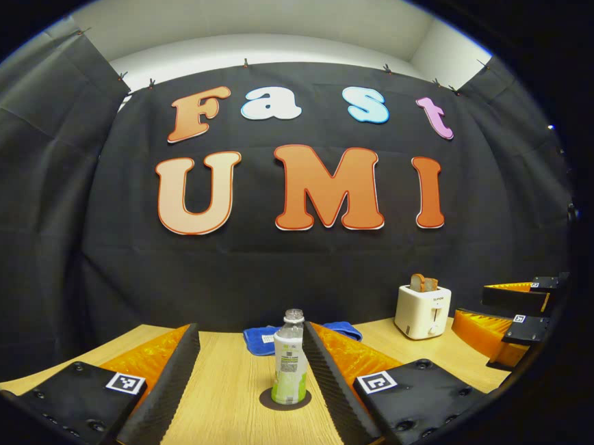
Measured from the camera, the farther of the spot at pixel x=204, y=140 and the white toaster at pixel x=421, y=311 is the spot at pixel x=204, y=140.
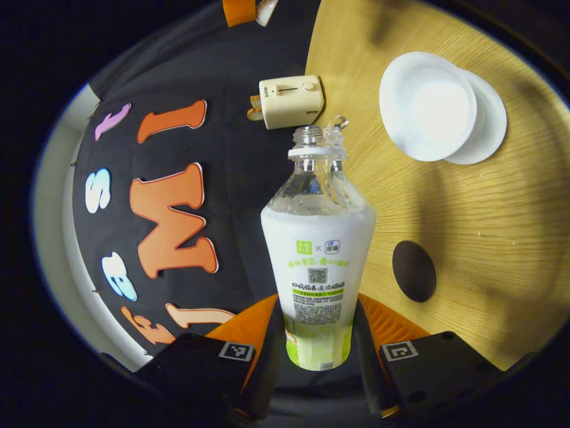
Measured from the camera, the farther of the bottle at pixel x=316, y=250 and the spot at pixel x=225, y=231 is the spot at pixel x=225, y=231.
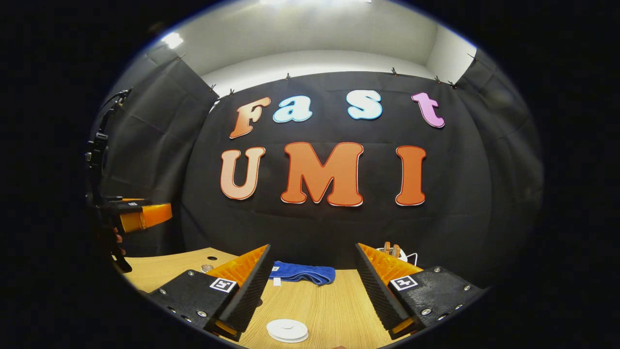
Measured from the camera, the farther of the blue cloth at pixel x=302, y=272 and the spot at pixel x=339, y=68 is the spot at pixel x=339, y=68.
